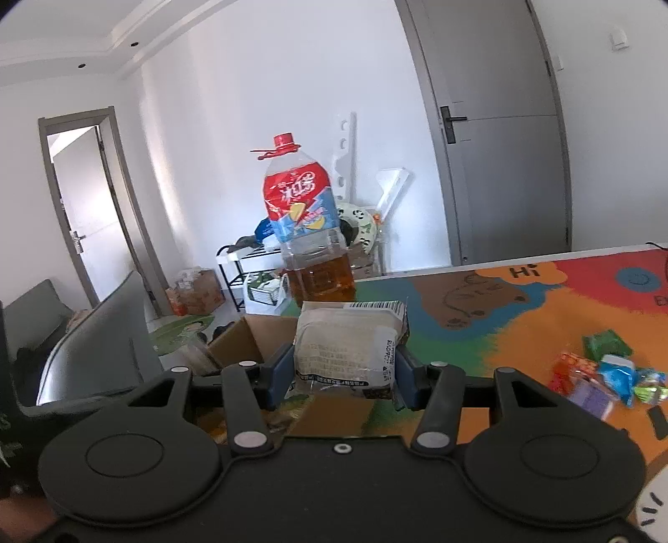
**closer one? the counter @ (480, 334) / the pale snack packet @ (346, 346)**
The pale snack packet

**Can you measure the pale snack packet @ (346, 346) to the point at (278, 55)?**
Around 2.17 meters

**what is distance of the point at (355, 133) to the camera**
Around 1.78 meters

**Figure out the depth difference between the point at (480, 238) and the closer point at (236, 517)**
Around 1.84 meters

**Is it the point at (274, 42) or the point at (315, 271) that's closer to the camera?**
The point at (315, 271)

**Depth of the point at (594, 186) from the viewer?**
Around 1.22 meters

